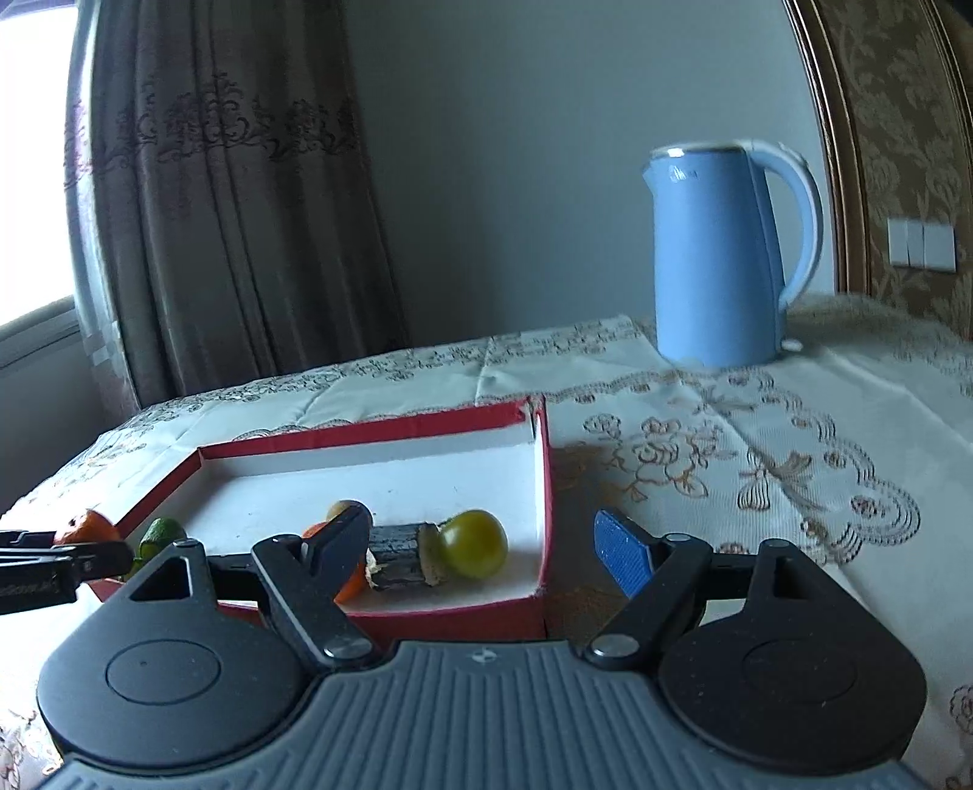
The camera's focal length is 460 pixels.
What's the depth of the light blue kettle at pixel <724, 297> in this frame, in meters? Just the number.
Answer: 0.395
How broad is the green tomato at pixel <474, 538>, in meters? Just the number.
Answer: 0.032
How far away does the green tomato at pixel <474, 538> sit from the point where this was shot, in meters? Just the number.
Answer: 0.211
